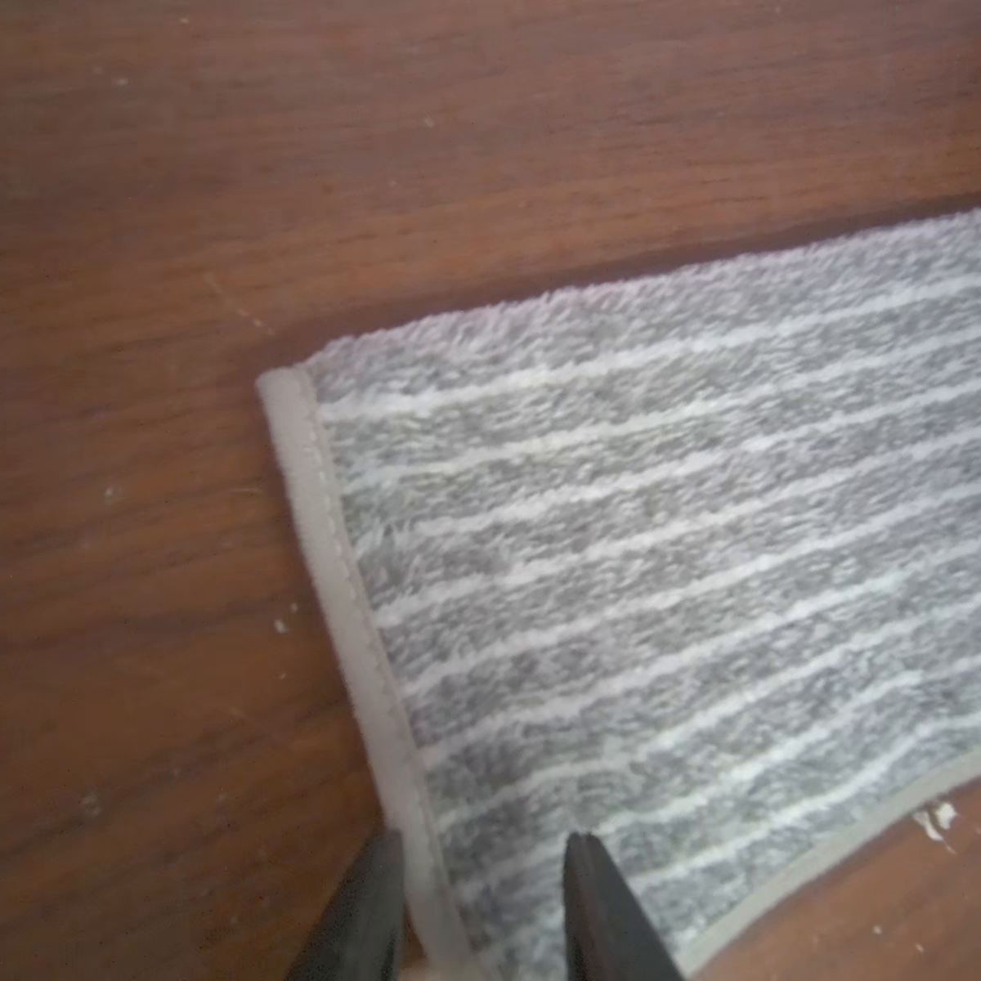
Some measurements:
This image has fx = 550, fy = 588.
The end effector reaches the dishcloth @ (753, 551) with its fingertips after moving 2.5 inches to the right, 0.9 inches up and 1.8 inches forward.
